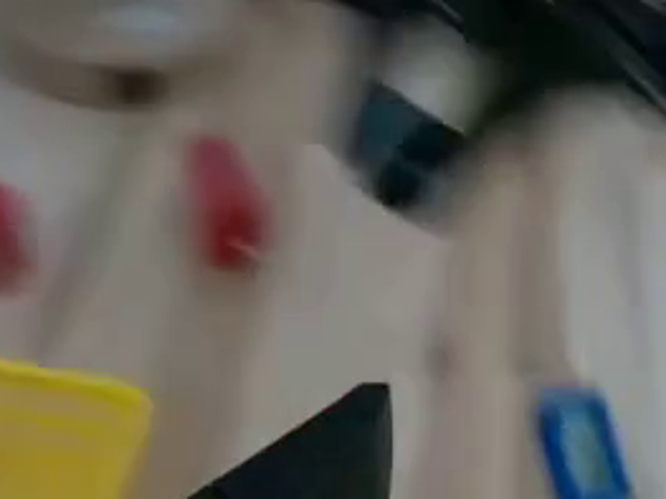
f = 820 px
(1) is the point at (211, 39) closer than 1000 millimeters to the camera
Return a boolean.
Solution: true
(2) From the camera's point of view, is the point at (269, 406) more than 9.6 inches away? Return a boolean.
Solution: true
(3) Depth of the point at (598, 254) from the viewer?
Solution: Its depth is about 49.7 centimeters.
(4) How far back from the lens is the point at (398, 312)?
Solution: Around 45.5 centimeters.
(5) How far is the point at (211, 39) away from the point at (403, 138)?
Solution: 32.0 centimeters or so.
